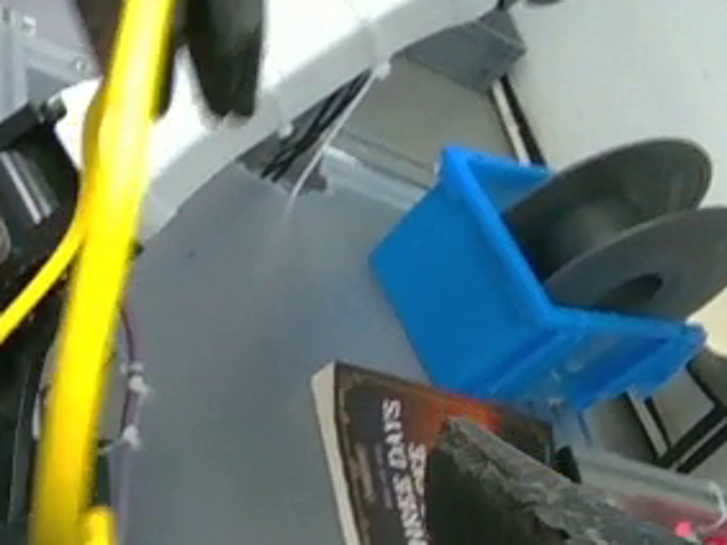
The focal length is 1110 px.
From the camera, how far is the spot at pixel (122, 327)?
Options: 26 inches | 48 inches | 14 inches
Answer: 26 inches
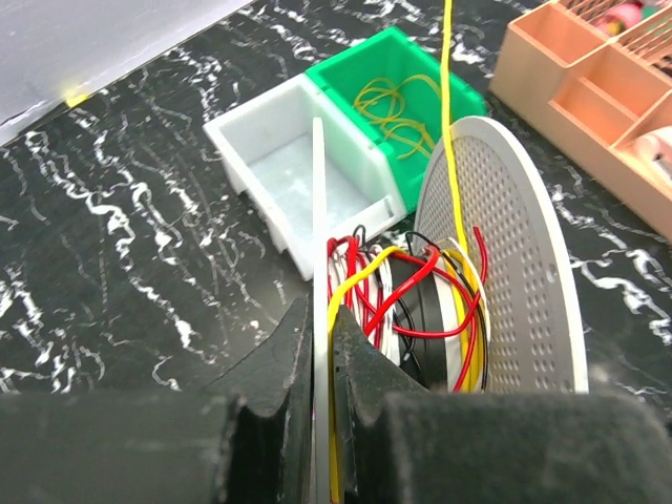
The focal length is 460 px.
From the camera, how far is the spot at pixel (76, 345)?
Options: 36 inches | 17 inches
Answer: 17 inches
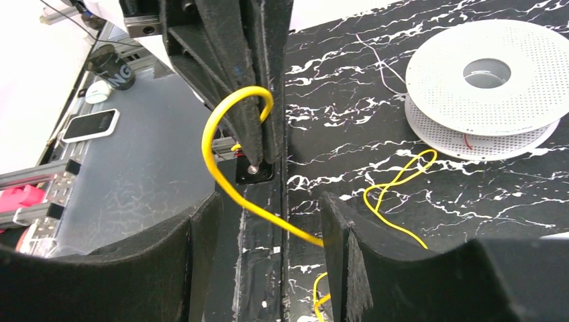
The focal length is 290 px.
From the camera, how far is the spot at pixel (461, 190)?
Options: 10 inches | 15 inches
Answer: 15 inches
